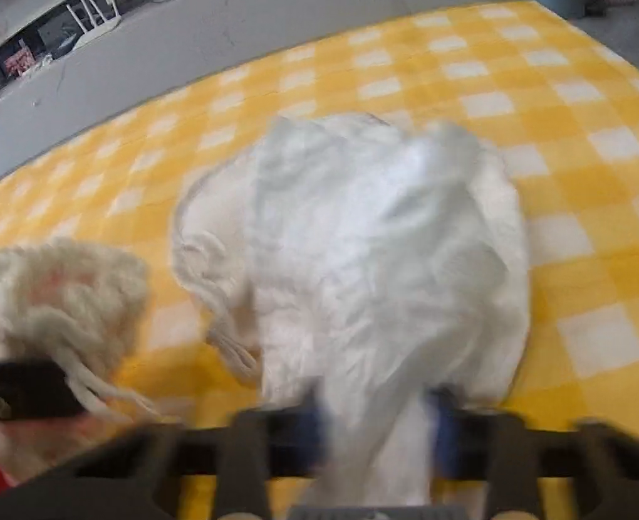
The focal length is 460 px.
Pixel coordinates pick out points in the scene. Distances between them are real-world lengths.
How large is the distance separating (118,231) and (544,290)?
260 mm

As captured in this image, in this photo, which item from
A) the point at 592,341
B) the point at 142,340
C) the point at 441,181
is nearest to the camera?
the point at 441,181

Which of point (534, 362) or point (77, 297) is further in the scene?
point (534, 362)

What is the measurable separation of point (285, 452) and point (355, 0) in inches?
61.65

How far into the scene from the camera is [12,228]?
374mm

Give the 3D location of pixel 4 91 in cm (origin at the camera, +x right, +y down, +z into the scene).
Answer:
(-136.2, -71.1, 157.2)

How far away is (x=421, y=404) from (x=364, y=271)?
0.124ft

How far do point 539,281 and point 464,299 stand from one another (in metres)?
0.073

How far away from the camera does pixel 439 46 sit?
33.7 centimetres

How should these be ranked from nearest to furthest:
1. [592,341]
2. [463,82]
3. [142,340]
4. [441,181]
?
[441,181]
[592,341]
[142,340]
[463,82]

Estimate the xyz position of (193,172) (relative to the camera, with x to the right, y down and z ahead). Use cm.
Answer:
(-8.8, -6.0, 31.4)

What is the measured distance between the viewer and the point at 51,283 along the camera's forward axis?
131 mm

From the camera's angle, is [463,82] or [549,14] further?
[549,14]

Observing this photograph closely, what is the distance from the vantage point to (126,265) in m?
0.160

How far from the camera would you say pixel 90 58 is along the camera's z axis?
4.735 feet

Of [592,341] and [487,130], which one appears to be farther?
[487,130]

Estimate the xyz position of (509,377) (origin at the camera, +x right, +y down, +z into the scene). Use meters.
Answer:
(0.060, 0.037, 0.137)

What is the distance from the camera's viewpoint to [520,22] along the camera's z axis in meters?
0.342

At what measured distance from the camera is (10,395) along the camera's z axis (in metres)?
0.110

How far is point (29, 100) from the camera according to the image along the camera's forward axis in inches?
59.90

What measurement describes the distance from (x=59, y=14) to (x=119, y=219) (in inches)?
70.73

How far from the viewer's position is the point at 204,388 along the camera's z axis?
0.197 metres

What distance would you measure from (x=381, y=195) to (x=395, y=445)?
2.73 inches
